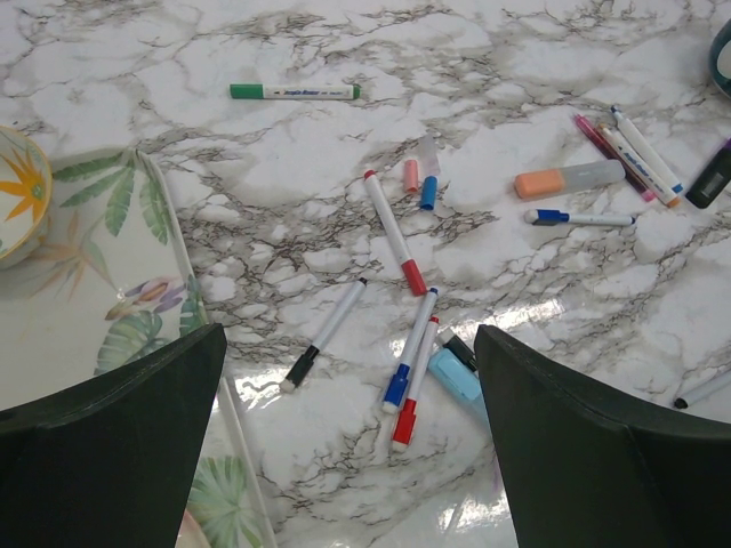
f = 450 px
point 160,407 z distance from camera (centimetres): 10.5
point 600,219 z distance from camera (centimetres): 42.6
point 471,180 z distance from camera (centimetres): 43.0
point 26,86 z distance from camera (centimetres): 40.1
